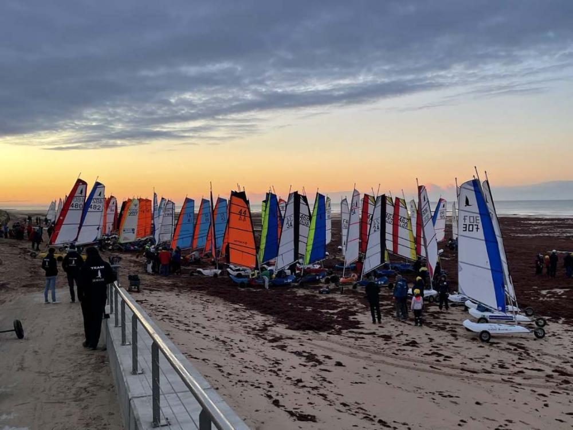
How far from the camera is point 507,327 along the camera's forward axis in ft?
41.2

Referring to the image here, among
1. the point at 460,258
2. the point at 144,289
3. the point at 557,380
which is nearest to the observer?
the point at 557,380

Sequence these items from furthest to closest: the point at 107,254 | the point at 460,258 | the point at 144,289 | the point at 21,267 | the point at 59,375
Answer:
1. the point at 107,254
2. the point at 21,267
3. the point at 144,289
4. the point at 460,258
5. the point at 59,375

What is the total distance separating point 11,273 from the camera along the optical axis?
62.4ft

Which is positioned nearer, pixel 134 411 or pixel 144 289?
pixel 134 411

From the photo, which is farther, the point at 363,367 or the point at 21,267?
the point at 21,267

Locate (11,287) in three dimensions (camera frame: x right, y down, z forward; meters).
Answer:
(-9.99, 2.63, 15.98)

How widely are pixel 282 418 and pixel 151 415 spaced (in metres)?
2.90

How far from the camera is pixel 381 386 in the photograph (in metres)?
8.62

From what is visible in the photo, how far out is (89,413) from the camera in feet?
16.8

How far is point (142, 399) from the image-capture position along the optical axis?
14.7ft

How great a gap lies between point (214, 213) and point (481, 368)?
23438 mm

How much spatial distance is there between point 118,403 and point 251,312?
32.7ft

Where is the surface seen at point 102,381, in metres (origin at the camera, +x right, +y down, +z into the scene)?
(-2.53, 2.28, 6.04)

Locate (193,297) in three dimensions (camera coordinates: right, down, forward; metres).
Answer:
(-3.56, 3.16, 16.92)

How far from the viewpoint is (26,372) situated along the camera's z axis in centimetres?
647

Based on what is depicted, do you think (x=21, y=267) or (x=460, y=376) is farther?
(x=21, y=267)

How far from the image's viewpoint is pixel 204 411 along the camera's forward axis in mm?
2484

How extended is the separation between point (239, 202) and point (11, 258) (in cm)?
1259

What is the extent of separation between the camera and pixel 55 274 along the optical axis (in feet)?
39.7

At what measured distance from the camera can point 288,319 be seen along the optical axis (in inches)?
563

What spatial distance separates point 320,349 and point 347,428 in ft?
14.4

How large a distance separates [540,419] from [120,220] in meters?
35.8
